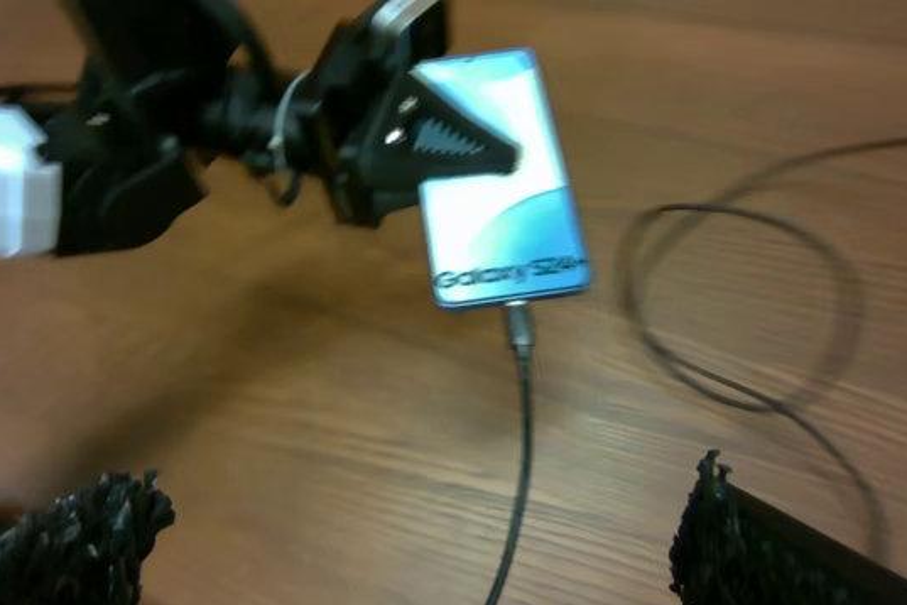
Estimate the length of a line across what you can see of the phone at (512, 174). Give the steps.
True size ≈ 7.2 cm
Edges: (421, 189), (564, 167)
Size in the image = √((564 - 421)² + (189 - 167)²) = 145 px
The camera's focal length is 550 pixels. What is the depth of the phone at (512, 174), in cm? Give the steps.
Distance from the camera = focal length · true size / size in the image = 550 · 7.2 / 145 = 27.3 cm
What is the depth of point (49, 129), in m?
0.266
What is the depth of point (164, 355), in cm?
54.0
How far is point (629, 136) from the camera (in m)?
0.550
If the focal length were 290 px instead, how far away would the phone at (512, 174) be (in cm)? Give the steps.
Distance from the camera = focal length · true size / size in the image = 290 · 7.2 / 145 = 14.4 cm
